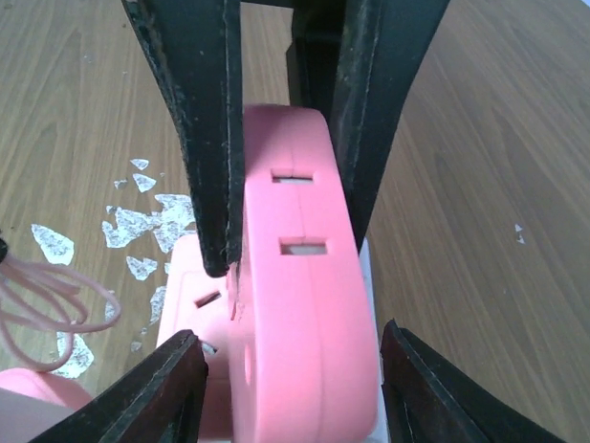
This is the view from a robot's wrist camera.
viewer distance to pixel (102, 143) = 258 mm
measured depth of pixel (493, 95) = 331 mm
camera range to pixel (564, 71) = 364 mm
estimated 3D distance, pixel (493, 95) to pixel (564, 71) = 99 mm
